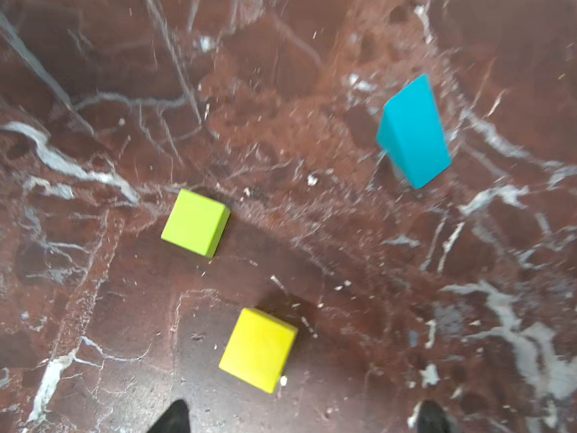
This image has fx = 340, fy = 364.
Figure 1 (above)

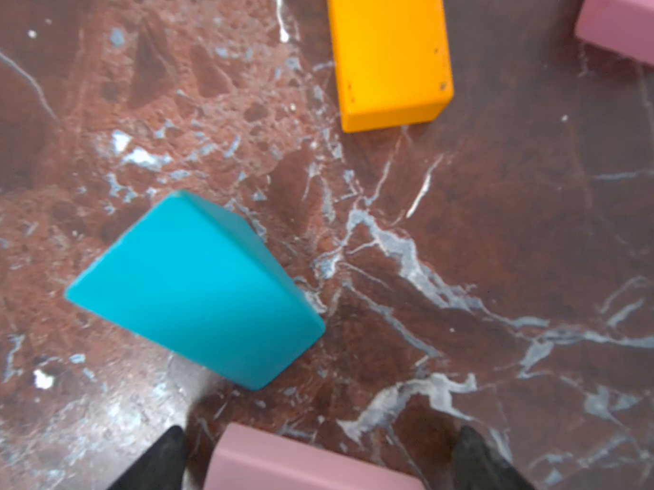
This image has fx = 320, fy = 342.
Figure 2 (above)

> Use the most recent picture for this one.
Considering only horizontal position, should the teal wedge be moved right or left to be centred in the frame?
right
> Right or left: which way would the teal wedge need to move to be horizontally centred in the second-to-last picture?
left
